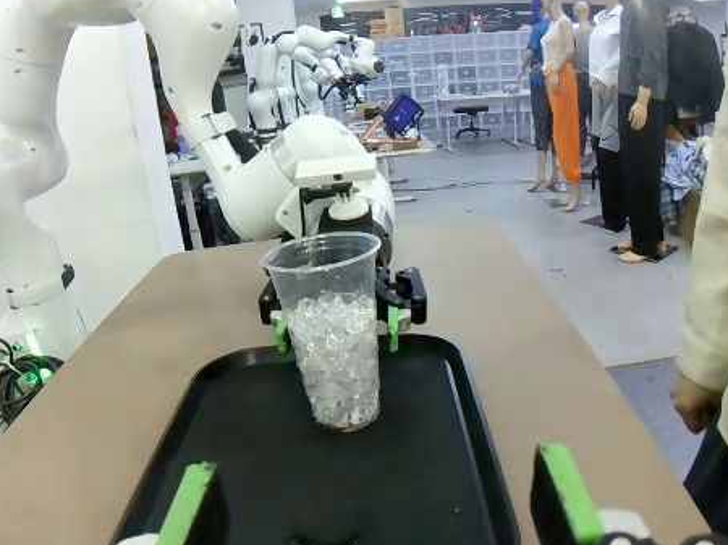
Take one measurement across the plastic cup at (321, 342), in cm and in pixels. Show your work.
Physical size ≈ 14.9 cm
Opposite edges: (321, 235), (321, 424)
Size in the image = 424 - 235 = 189 px
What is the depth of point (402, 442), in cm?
42.5
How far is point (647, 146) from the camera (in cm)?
295.7
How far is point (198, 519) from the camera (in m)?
0.117
